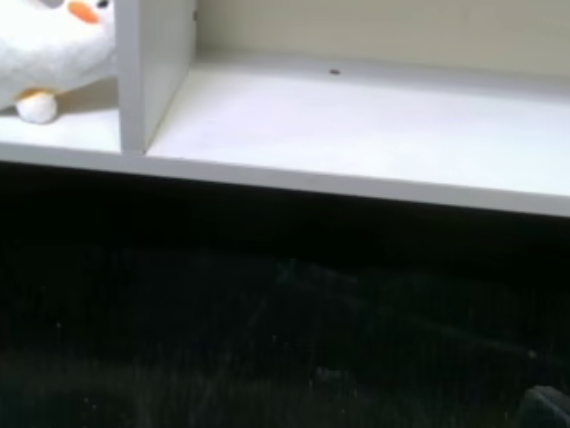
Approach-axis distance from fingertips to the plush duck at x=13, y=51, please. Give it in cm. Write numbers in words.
twenty-five centimetres
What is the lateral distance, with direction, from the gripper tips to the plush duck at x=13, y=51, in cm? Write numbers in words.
left thirteen centimetres
